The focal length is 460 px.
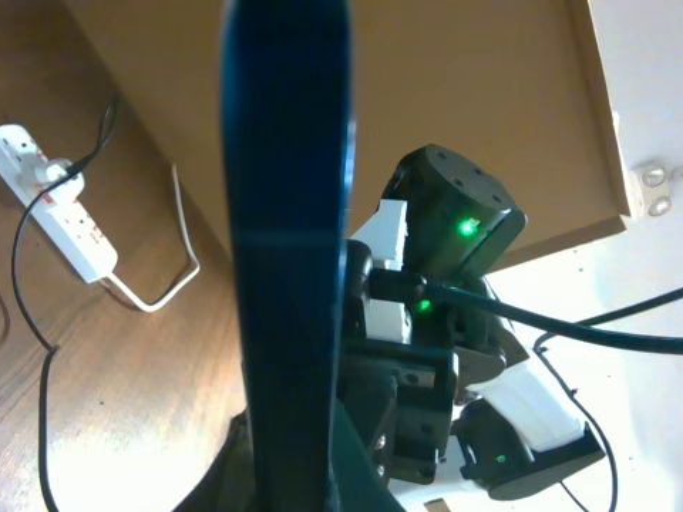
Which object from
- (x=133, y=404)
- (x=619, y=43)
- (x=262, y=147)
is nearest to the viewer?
(x=262, y=147)

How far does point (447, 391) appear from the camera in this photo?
213mm

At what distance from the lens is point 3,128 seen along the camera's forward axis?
49.4 cm

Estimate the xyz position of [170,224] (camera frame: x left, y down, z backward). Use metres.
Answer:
(0.312, -0.058, -0.819)

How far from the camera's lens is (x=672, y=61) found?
234.7cm

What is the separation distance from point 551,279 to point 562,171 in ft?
6.96

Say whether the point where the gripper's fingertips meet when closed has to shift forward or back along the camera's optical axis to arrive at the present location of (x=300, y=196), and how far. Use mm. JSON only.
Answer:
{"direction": "back", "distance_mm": 50}

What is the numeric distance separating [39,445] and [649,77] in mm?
2879

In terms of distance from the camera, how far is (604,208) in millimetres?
919

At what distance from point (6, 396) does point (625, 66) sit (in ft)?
9.21

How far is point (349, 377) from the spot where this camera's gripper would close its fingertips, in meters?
0.11

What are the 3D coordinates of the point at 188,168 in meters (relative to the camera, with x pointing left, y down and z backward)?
(0.310, -0.177, -0.915)

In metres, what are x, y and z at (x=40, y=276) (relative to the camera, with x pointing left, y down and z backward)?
(0.340, 0.023, -0.497)

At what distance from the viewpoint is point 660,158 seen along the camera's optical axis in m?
2.56

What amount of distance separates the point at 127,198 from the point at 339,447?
0.75m

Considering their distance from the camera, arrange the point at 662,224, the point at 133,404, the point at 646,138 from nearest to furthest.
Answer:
the point at 133,404 → the point at 646,138 → the point at 662,224

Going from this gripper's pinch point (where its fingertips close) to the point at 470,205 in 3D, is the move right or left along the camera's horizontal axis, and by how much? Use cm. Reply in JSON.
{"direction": "right", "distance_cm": 6.9}

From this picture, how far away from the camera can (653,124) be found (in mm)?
2481

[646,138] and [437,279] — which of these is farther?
[646,138]

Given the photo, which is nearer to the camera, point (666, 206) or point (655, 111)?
point (655, 111)

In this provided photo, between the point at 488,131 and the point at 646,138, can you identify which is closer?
the point at 488,131

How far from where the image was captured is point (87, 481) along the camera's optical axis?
45.4 centimetres

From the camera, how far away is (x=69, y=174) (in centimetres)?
52.2

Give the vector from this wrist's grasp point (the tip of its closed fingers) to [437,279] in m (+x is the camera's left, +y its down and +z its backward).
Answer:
(-0.060, -0.021, -0.164)

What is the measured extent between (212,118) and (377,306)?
776 mm

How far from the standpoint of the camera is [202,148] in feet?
2.95

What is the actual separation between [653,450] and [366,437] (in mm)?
3688
